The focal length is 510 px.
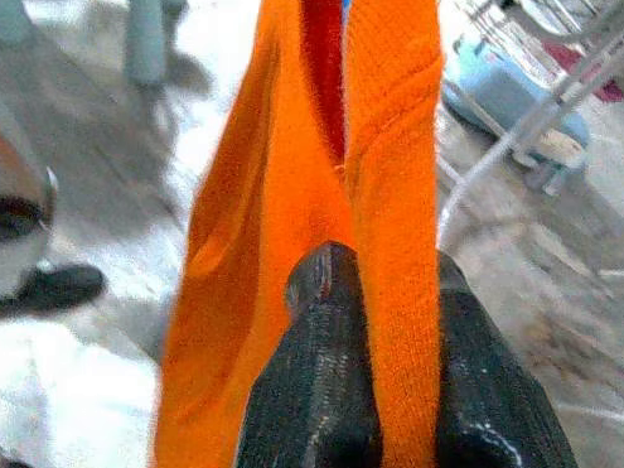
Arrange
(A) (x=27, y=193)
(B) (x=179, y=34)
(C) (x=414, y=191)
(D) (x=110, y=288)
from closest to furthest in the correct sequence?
(C) (x=414, y=191)
(A) (x=27, y=193)
(D) (x=110, y=288)
(B) (x=179, y=34)

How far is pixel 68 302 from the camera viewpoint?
820 mm

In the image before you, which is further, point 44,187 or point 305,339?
point 44,187

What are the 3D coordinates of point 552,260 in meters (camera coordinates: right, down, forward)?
(0.556, 0.061, 1.172)

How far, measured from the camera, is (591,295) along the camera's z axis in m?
1.16

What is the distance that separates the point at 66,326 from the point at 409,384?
86.4cm

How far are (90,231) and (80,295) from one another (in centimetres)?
12.3

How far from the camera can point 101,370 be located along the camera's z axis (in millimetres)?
802

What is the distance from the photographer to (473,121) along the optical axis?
4.198 feet

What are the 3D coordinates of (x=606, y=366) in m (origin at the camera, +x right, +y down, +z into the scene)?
(0.635, 0.285, 1.079)

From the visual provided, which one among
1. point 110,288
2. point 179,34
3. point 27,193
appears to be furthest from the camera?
point 179,34

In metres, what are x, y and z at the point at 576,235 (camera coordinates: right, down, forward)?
(0.648, 0.002, 1.239)

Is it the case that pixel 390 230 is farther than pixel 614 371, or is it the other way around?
pixel 614 371

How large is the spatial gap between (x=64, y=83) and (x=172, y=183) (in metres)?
0.28

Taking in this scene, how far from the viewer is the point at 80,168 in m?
0.94

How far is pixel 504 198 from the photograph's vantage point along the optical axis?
47.88 inches

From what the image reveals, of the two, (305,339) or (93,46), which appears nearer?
(305,339)

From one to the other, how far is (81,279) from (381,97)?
859 mm

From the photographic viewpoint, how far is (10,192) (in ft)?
1.65

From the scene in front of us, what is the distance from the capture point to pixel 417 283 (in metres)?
0.06

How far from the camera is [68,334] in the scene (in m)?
0.81

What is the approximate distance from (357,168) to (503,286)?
111.1 cm

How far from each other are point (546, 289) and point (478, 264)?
0.17 metres
